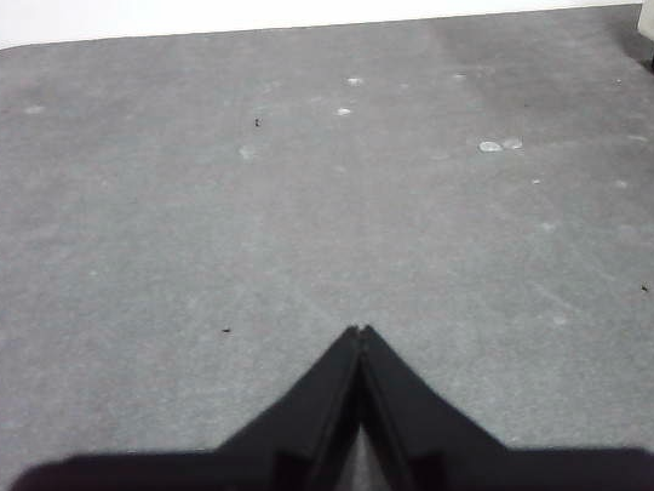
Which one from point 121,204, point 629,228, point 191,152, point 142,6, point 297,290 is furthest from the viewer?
point 142,6

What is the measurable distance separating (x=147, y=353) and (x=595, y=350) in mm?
214

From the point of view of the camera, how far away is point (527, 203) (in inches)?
13.82

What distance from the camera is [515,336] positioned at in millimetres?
264

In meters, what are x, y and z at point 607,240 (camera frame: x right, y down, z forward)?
(0.165, -0.003, 0.315)

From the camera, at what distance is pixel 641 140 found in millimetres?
405

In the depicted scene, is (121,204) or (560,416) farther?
(121,204)

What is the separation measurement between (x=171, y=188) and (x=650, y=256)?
310 millimetres

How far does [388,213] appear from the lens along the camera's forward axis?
1.160 feet

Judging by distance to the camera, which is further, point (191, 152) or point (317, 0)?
point (317, 0)

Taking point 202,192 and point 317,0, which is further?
point 317,0

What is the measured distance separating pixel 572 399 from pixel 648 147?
252 millimetres

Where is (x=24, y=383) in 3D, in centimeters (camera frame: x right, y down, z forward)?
(-14.0, 6.4, 26.6)

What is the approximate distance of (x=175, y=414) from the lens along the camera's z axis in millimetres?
246

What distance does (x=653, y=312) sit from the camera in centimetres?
26.9

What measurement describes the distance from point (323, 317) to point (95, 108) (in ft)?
1.152

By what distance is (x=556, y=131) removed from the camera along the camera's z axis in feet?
1.397

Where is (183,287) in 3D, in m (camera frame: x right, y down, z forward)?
(-0.079, 0.023, 0.310)

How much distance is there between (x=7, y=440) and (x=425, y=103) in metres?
0.389

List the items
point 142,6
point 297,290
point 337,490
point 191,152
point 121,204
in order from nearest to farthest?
point 337,490, point 297,290, point 121,204, point 191,152, point 142,6

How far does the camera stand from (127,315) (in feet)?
0.974

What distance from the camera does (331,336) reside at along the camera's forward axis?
27.3 cm

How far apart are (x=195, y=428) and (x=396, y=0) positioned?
59.5cm
